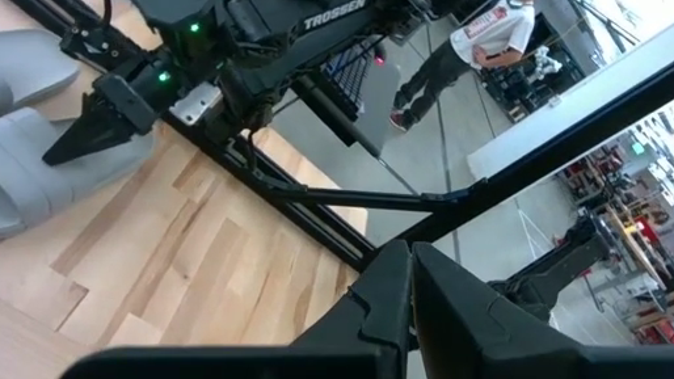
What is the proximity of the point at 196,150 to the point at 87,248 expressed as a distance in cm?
24.2

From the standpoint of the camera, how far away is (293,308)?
0.636 meters

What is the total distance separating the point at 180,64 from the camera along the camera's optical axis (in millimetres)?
443

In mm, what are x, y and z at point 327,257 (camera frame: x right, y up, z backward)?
(-16, -121, -760)

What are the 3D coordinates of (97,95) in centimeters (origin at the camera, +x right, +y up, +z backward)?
(-21.7, 8.6, -40.2)

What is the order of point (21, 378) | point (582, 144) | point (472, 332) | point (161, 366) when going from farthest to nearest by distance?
point (582, 144) > point (21, 378) > point (472, 332) > point (161, 366)

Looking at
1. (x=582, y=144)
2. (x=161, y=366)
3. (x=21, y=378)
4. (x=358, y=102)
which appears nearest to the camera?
(x=161, y=366)

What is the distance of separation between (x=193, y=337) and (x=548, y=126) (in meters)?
3.829

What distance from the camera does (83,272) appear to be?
1.538 ft

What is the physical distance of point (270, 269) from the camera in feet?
2.142

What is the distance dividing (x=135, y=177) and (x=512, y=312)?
23.26 inches

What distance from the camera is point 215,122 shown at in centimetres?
66.5

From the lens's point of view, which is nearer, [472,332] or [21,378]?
[472,332]

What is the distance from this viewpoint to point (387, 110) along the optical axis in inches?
45.82

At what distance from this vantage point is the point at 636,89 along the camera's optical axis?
52.6 centimetres

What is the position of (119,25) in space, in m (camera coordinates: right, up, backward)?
(-0.348, 0.265, -0.709)

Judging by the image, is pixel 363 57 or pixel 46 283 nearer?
pixel 46 283

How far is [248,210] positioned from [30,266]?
301 millimetres

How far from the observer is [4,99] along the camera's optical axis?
453 millimetres

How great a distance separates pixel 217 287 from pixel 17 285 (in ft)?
0.683

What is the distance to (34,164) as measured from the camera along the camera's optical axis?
430 mm

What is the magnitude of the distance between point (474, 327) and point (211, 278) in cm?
55.1
